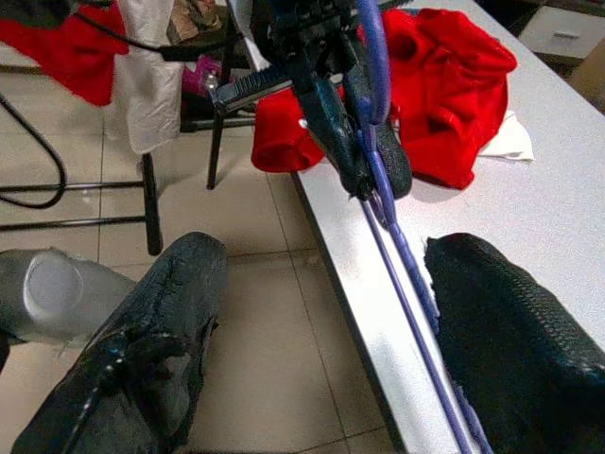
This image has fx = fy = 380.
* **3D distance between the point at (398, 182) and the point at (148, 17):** 76 centimeters
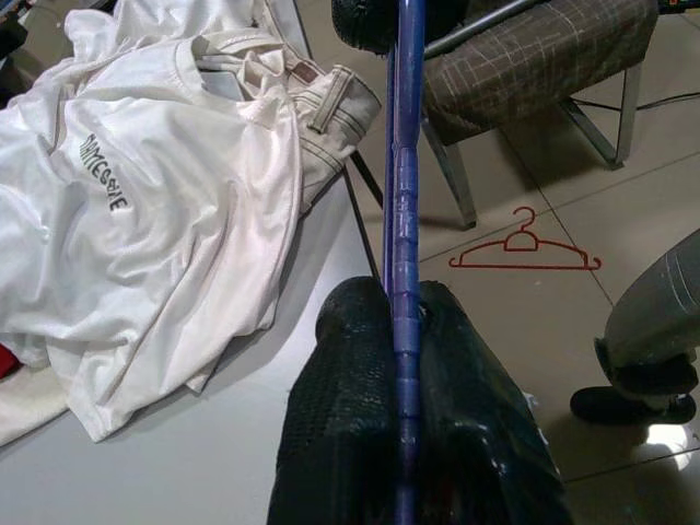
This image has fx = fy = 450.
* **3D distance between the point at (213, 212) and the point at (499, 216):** 93 centimeters
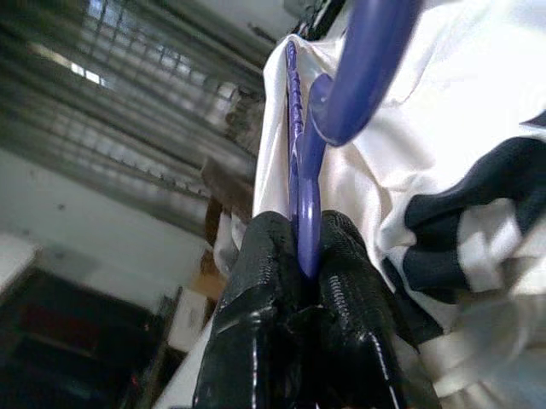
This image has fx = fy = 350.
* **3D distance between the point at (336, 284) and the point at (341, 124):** 3 centimeters
